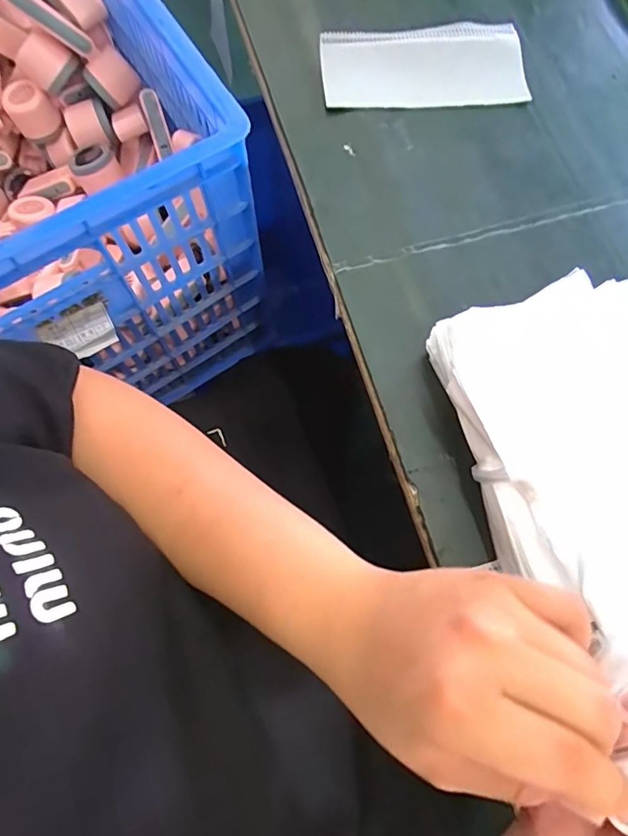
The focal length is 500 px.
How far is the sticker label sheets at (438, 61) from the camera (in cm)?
49.1
